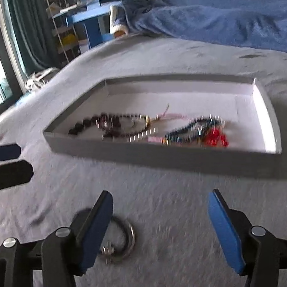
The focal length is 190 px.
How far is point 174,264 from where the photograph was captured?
123 mm

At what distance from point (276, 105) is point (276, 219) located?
22.3 cm

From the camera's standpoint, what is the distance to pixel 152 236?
0.146m

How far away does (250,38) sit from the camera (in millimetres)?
679

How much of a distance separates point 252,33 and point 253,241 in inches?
36.35

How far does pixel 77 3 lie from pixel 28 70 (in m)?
0.841

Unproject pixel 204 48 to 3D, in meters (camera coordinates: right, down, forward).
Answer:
(0.221, -0.358, 0.633)

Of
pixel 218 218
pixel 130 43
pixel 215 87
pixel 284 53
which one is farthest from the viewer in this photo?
pixel 130 43

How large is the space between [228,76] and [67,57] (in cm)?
213.6

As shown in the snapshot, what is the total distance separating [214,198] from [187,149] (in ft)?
0.243

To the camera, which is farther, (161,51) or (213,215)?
(161,51)

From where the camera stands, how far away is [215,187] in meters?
0.172

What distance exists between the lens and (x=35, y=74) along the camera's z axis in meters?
1.619

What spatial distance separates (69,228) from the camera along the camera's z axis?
77mm

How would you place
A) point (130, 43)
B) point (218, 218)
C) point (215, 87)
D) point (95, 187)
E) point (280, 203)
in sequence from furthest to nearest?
point (130, 43) > point (215, 87) > point (95, 187) > point (280, 203) > point (218, 218)

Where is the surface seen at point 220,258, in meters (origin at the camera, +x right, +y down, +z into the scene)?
(0.056, 0.086, 0.118)

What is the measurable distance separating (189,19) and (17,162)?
98.8 centimetres

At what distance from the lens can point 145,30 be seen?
2.963ft

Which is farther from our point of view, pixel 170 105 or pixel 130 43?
pixel 130 43

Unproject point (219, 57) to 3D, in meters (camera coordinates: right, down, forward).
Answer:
(0.217, -0.252, 0.493)

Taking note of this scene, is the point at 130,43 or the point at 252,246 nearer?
the point at 252,246

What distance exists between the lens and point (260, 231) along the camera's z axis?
6.7 cm

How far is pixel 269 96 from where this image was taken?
29.3 cm
